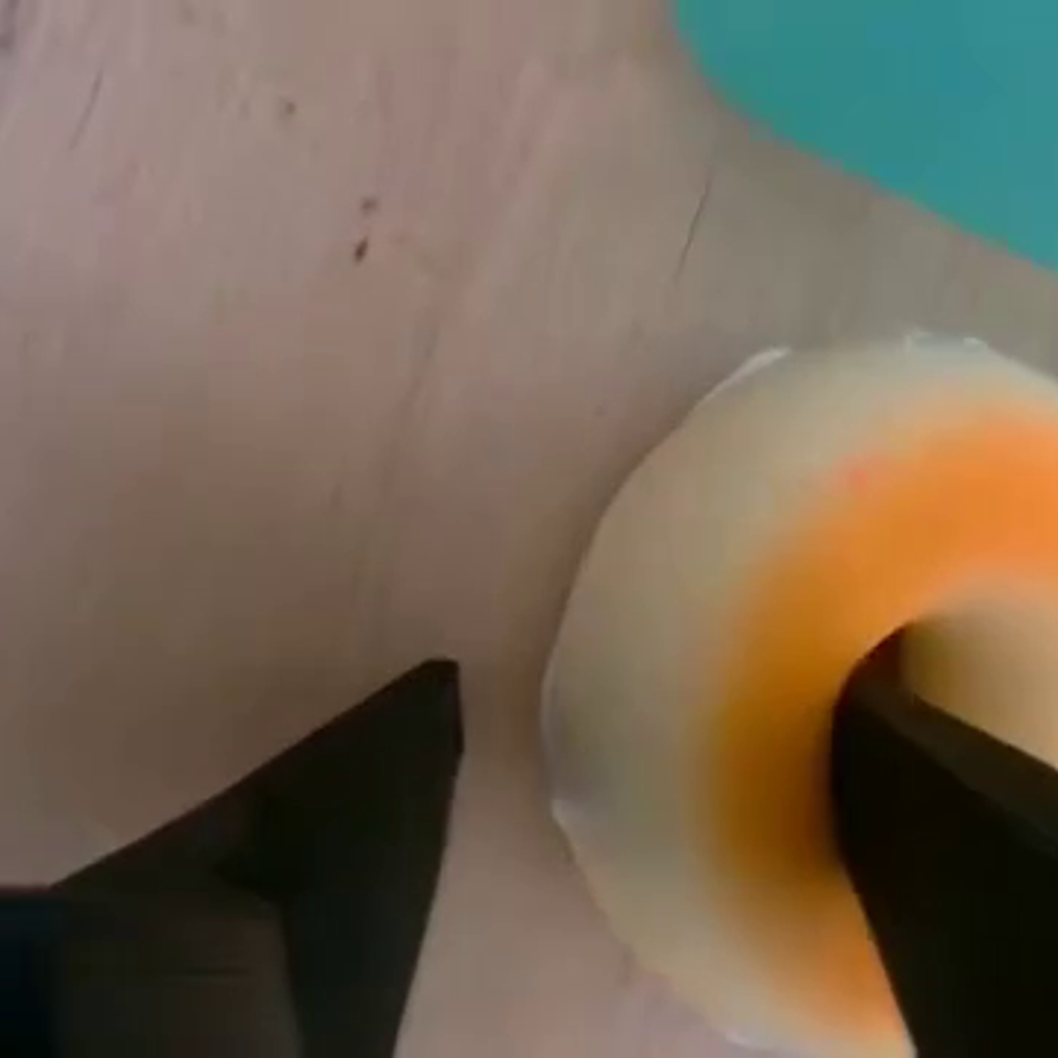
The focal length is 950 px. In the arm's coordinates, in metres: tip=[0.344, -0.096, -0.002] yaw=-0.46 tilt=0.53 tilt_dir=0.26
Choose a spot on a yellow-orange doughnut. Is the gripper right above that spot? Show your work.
Yellow-orange doughnut: pixel (886, 489)
Spot straight below the gripper: (634, 704)
Error right in the image ≈ 0.018 m
Error up in the image ≈ 0.025 m
Image right, in the arm's axes = (cos(yaw), sin(yaw)) = (cos(-0.46), sin(-0.46)) = (0.896, -0.444)
Image up, in the arm's axes = (-sin(yaw), cos(yaw)) = (0.444, 0.896)
Move = error right × image right + error up × image up = 0.018 × (0.896, -0.444) + 0.025 × (0.444, 0.896) = (0.027, 0.014) m
New position = tip + move = (0.344, -0.096) + (0.027, 0.014) = (0.371, -0.082) m
Length of the move = √(0.027² + 0.014²) = 0.030 m
Lined up (within 0.02 m)? 0.030 ≥ 0.02, so no
